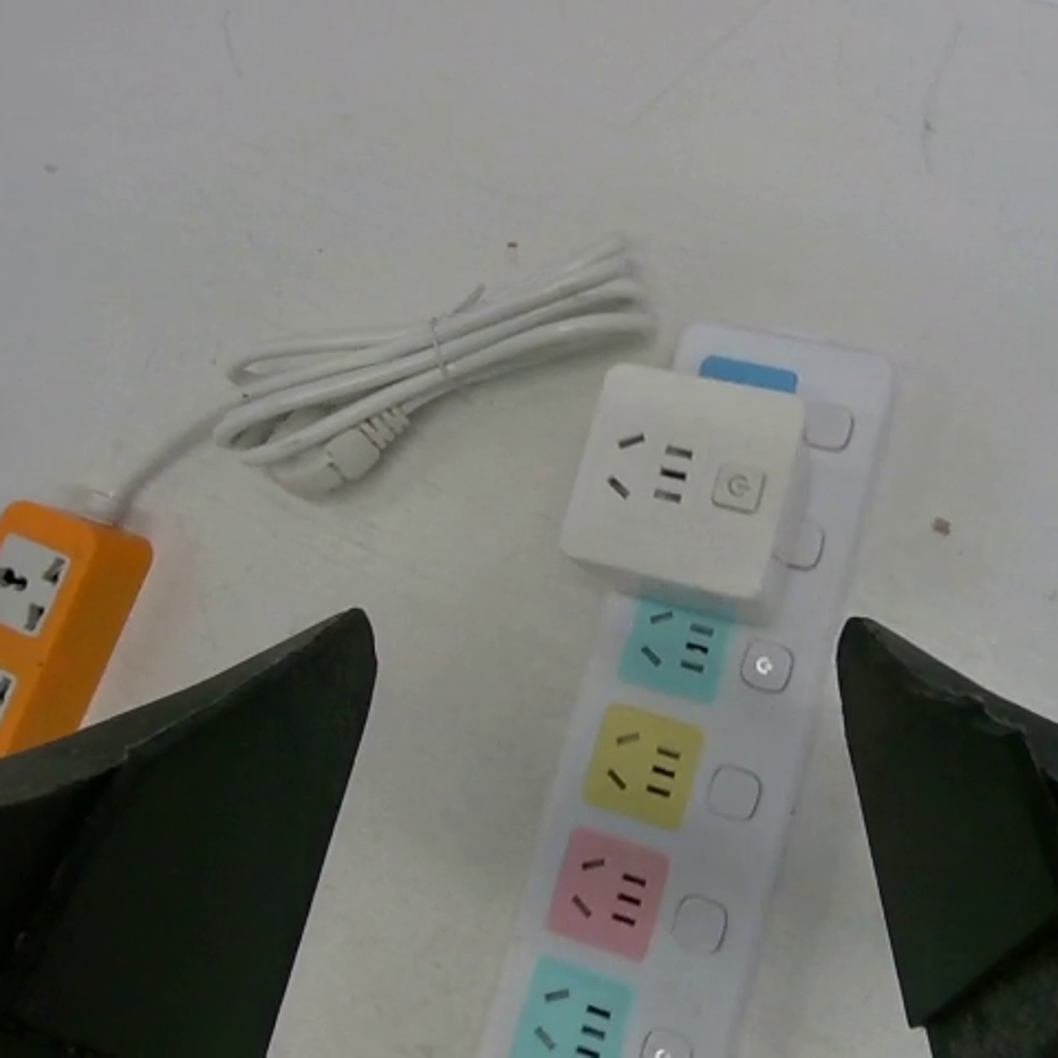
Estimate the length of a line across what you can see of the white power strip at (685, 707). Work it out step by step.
Physical span: about 7.6 cm
Edge pixels: (586, 681), (809, 741)
Apparent span = sqrt((809 - 586)^2 + (741 - 681)^2) = 231 px
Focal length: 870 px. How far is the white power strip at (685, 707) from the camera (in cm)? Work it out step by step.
Depth = focal length * physical span / apparent span = 870 * 7.6 / 231 = 28.6 cm
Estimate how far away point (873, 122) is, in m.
0.35
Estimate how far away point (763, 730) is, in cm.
28.0
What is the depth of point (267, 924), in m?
0.11
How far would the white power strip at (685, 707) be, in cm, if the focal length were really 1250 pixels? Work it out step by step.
Depth = focal length * physical span / apparent span = 1250 * 7.6 / 231 = 41.1 cm
